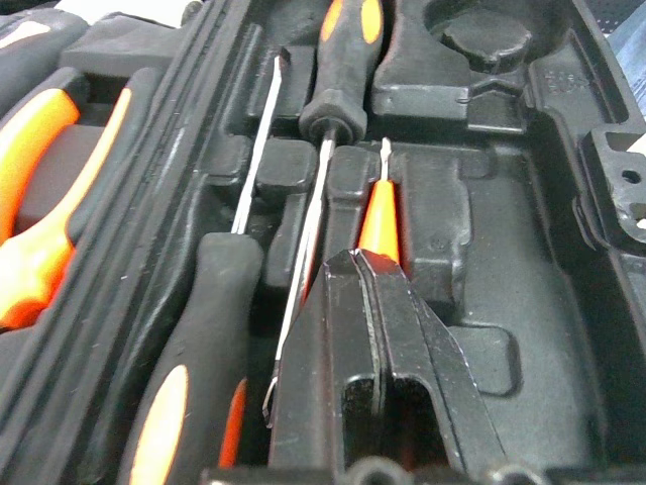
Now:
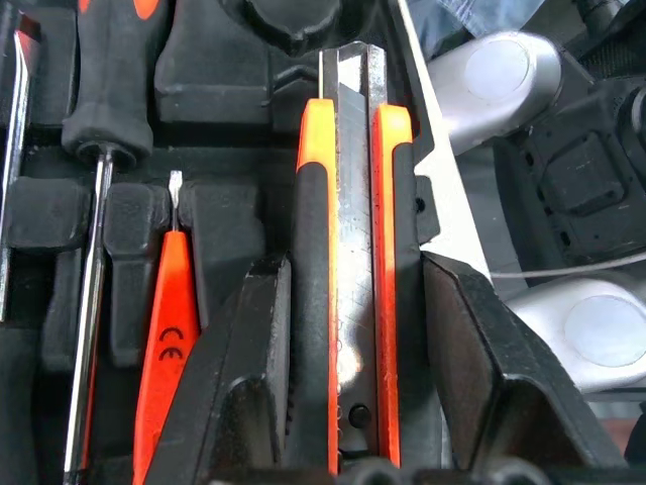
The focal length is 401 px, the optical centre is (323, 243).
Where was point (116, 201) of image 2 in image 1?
[340, 157]
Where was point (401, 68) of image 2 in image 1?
[599, 72]
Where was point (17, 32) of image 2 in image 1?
[278, 56]
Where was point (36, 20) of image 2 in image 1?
[289, 52]
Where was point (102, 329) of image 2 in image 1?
[315, 257]
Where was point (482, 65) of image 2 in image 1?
out of view
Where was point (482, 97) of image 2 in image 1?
out of view
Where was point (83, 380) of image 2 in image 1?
[297, 290]
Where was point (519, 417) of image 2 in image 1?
on the gripper
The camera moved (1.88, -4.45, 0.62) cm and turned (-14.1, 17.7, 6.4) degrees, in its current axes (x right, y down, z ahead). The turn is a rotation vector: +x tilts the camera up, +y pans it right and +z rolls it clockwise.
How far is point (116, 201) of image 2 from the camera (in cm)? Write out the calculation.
Same point in image 1: (340, 157)
Lens distortion: small
Corrected for the turn = (340, 157) rotated by (14.1, -17.7, -6.4) degrees = (191, 45)
Parallax in y = 45 - 201 = -156 px
Pixels from centre = 45 - 243 = -198 px
Depth = (focal length * move down - pixels from centre * move ahead) / parallax = (401 * (-4.45) - (-198) * 0.62) / (-156) = (-1784.45 - (-122.76)) / (-156) = -1661.69 / (-156) = 10.7 cm
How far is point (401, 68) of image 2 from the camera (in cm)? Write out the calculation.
Same point in image 1: (599, 72)
Lens distortion: small
Corrected for the turn = (599, 72) rotated by (14.1, -17.7, -6.4) degrees = (445, -48)
Parallax in y = -48 - 68 = -116 px
Pixels from centre = -48 - 243 = -291 px
Depth = (focal length * move down - pixels from centre * move ahead) / parallax = (401 * (-4.45) - (-291) * 0.62) / (-116) = (-1784.45 - (-180.42)) / (-116) = -1604.03 / (-116) = 13.8 cm
